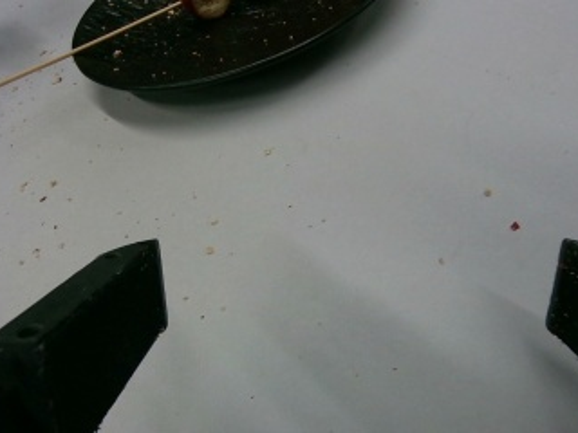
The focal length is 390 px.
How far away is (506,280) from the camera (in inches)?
4.42

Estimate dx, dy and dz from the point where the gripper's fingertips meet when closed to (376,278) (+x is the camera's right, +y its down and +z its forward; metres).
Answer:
(0.011, 0.014, 0.014)

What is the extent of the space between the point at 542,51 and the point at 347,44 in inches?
3.67

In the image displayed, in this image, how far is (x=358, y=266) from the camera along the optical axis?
13.0 centimetres

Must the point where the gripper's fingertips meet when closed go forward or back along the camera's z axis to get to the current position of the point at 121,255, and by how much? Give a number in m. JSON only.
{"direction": "back", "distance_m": 0.029}

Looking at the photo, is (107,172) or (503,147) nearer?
(503,147)

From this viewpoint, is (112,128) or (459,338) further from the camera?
(112,128)

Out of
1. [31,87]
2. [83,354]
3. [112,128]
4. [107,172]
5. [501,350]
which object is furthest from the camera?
[31,87]

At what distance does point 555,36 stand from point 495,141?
0.07 meters

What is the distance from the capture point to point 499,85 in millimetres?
159

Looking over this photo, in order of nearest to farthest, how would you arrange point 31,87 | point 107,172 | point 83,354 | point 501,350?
point 83,354, point 501,350, point 107,172, point 31,87

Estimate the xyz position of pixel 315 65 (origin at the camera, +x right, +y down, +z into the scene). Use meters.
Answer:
(0.014, -0.079, 0.204)

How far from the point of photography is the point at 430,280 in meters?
0.12

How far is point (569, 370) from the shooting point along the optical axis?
0.310ft

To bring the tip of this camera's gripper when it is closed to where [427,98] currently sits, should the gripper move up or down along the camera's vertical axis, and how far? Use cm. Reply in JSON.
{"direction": "up", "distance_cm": 5.8}

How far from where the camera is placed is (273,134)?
182 millimetres

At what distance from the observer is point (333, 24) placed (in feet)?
0.58

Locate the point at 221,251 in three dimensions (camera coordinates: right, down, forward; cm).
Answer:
(-2.5, 1.3, 15.1)

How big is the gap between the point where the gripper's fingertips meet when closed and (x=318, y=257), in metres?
0.03

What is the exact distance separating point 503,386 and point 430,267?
3.9 centimetres

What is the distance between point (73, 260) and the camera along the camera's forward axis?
171mm

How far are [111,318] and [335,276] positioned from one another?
75 mm

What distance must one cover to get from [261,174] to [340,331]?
3.06 inches

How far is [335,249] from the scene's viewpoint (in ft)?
0.45

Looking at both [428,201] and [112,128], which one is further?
[112,128]

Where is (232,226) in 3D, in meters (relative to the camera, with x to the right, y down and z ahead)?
(-0.022, 0.004, 0.156)

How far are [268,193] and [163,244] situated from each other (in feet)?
0.15
